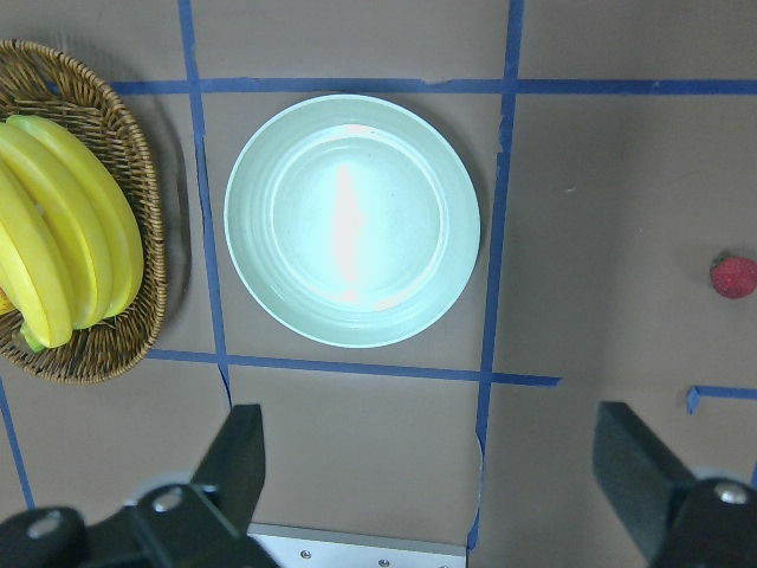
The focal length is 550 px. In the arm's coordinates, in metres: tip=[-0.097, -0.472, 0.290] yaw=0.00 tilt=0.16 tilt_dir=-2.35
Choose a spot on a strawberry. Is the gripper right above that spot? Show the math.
Strawberry: pixel (731, 272)
Spot straight below the gripper: (451, 218)
Gap right in the picture ~ 0.201 m
Gap up in the picture ~ -0.036 m
Picture right, in the arm's axes = (cos(yaw), sin(yaw)) = (cos(0.00), sin(0.00)) = (1.000, 0.000)
Picture up, in the arm's axes = (-sin(yaw), cos(yaw)) = (0.000, 1.000)
Move = gap right * picture right + gap up * picture up = 0.201 * (1.000, 0.000) + (-0.036) * (0.000, 1.000) = (0.201, -0.036) m
New position = tip + move = (-0.097, -0.472) + (0.201, -0.036) = (0.104, -0.508) m
Length of the move = sqrt(0.201**2 + (-0.036)**2) = 0.204 m
Lined up (within 0.02 m)? 0.204 >= 0.02, so no
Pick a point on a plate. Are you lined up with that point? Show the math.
Plate: pixel (353, 221)
Spot straight below the gripper: (451, 218)
Gap right in the picture ~ -0.077 m
Gap up in the picture ~ -0.004 m
Picture right, in the arm's axes = (cos(yaw), sin(yaw)) = (cos(0.00), sin(0.00)) = (1.000, 0.000)
Picture up, in the arm's axes = (-sin(yaw), cos(yaw)) = (0.000, 1.000)
Move = gap right * picture right + gap up * picture up = -0.077 * (1.000, 0.000) + (-0.004) * (0.000, 1.000) = (-0.077, -0.004) m
New position = tip + move = (-0.097, -0.472) + (-0.077, -0.004) = (-0.174, -0.476) m
Length of the move = sqrt((-0.077)**2 + (-0.004)**2) = 0.077 m
Lined up (within 0.02 m)? 0.077 >= 0.02, so no
